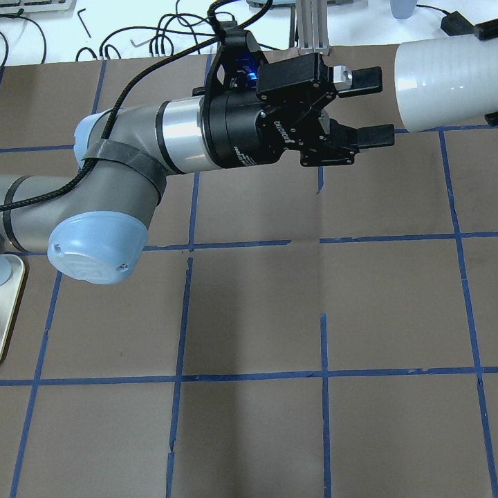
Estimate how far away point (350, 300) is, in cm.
83.3
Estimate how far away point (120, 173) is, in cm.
45.0
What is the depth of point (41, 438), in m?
0.77
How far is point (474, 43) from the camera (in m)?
0.36
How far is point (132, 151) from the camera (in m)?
0.47
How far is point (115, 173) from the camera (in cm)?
44.8
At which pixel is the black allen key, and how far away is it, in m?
(79, 13), 1.290 m
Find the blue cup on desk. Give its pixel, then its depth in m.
(402, 10), 1.189 m
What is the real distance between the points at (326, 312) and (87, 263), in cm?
46.9
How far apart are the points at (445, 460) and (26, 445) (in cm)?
65.4
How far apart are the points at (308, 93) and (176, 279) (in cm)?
53.8
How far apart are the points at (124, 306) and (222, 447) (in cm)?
30.2
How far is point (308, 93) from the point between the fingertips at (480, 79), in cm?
14.4
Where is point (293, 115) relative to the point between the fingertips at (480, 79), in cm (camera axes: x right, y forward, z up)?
-14.8, 6.4, -1.0
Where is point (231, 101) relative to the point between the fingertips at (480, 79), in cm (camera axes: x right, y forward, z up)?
-20.8, 7.6, 0.6
